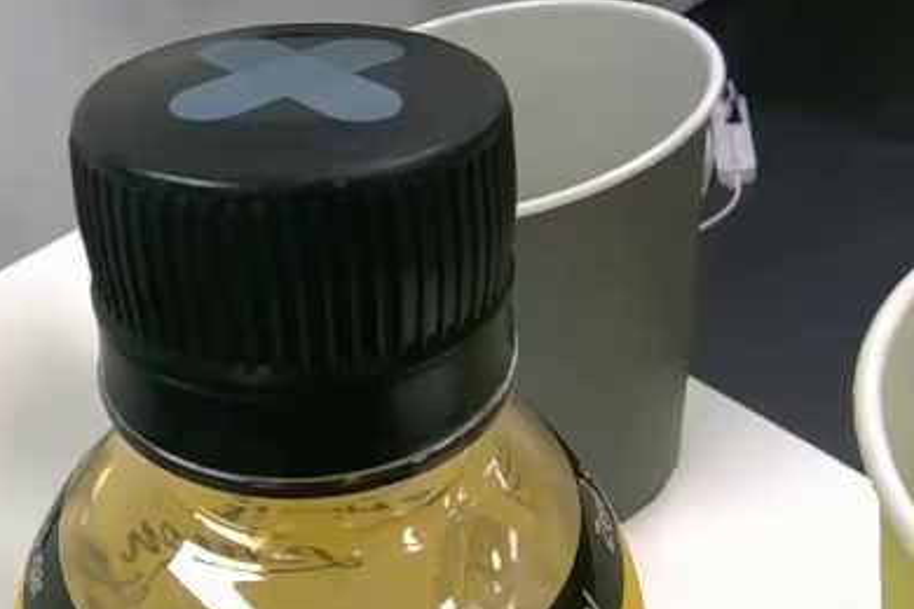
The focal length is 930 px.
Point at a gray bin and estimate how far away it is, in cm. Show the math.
Position in the image: (610, 127)
Edges: (561, 0), (679, 446)
Apparent size = √((679 − 561)² + (446 − 0)²) = 461 px
Real size ≈ 24.6 cm
Distance from the camera = focal length × real size ÷ apparent size = 930 × 24.6 ÷ 461 = 49.6 cm
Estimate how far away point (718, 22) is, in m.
2.485
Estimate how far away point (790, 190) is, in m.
1.863
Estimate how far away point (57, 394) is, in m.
0.722
